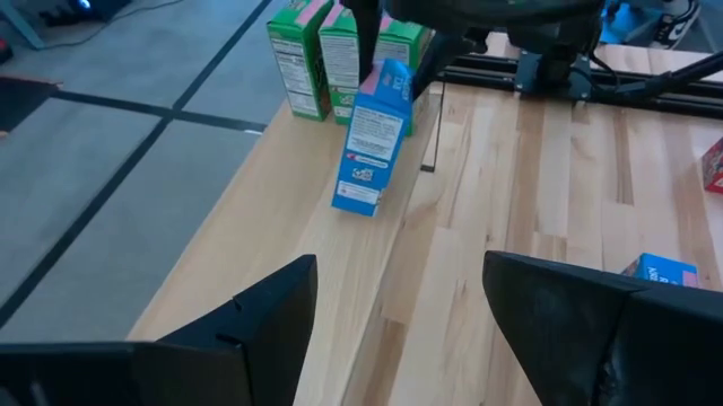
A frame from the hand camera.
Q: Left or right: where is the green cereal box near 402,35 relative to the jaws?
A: Right
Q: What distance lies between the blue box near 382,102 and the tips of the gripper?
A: About 7.3 inches
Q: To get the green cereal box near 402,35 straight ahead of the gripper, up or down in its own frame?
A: Up
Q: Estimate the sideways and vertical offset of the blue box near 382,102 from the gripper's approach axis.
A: 0.1 inches to the right / 1.4 inches up
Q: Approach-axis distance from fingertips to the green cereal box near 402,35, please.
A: About 10.6 inches
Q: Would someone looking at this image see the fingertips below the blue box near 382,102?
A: Yes
